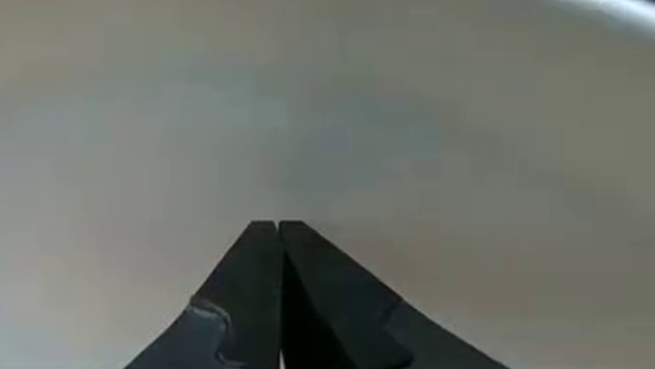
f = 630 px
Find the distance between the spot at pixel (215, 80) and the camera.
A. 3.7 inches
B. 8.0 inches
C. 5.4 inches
A
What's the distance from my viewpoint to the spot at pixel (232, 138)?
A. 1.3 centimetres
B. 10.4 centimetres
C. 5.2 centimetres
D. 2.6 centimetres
B
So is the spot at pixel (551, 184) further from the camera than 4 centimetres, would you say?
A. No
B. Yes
B
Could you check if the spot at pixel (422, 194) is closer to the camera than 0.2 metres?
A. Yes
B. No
A
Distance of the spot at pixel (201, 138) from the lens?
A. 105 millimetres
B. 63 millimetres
A
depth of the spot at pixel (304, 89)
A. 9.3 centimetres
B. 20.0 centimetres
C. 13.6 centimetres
A
